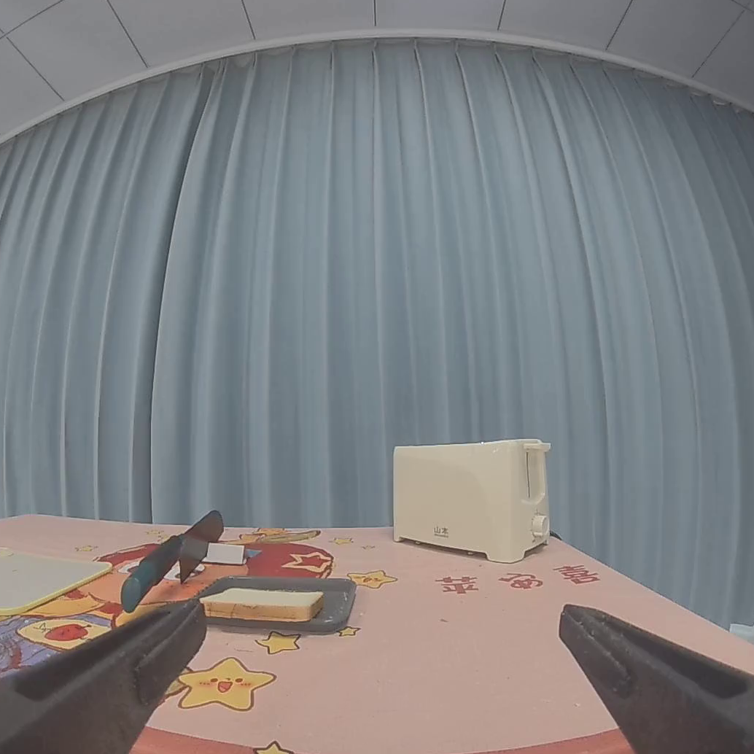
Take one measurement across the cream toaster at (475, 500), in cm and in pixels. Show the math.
True size ≈ 23.3 cm
Edge pixels: (394, 500), (547, 500)
Apparent size = 547 - 394 = 153 px
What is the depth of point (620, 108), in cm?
123.5
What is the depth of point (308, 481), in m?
1.182
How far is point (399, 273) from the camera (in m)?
1.234
